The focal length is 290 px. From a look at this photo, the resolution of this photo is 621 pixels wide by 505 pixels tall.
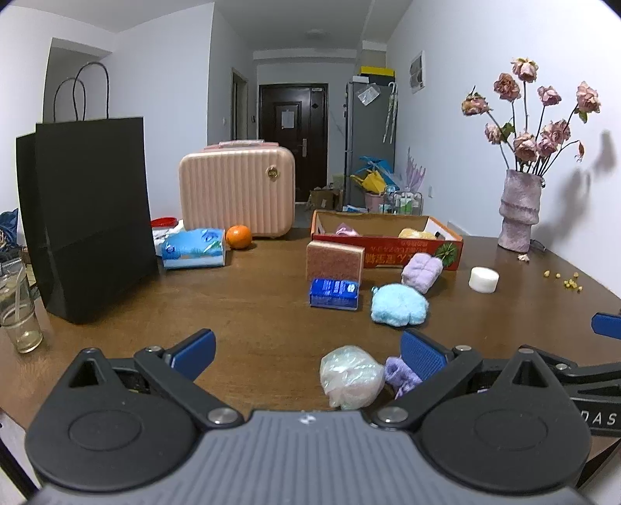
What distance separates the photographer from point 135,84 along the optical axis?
235.1 cm

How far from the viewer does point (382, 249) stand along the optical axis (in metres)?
0.57

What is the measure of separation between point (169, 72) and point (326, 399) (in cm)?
329.8

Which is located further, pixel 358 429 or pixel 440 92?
pixel 440 92

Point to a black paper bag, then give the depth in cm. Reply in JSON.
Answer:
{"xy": [89, 218], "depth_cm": 37.3}

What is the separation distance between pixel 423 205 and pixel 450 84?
3.276 ft

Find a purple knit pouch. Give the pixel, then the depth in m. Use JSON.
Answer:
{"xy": [402, 375], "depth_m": 0.259}

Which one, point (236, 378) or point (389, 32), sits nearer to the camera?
point (236, 378)

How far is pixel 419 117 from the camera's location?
2.15 meters

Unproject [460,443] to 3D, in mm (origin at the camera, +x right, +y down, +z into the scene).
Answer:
(31, 38, 45)

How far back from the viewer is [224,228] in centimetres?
73.8

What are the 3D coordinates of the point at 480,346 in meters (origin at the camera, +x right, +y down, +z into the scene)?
(0.239, 0.121, 0.343)

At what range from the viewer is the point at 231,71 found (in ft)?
9.89

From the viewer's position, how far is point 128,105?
7.989 ft

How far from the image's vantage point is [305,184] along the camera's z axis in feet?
16.21

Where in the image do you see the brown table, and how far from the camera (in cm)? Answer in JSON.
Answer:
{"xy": [252, 295], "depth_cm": 48.0}

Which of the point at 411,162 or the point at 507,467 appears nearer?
the point at 507,467

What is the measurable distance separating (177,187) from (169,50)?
1.57 m

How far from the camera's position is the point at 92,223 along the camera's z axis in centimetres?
38.0

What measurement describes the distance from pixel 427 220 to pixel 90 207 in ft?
2.60

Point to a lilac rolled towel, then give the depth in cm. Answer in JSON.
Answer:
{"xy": [422, 270], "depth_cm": 48.3}

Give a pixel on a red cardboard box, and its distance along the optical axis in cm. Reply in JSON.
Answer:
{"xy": [388, 241], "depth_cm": 56.2}

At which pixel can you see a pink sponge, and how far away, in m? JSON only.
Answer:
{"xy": [335, 260], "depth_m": 0.498}
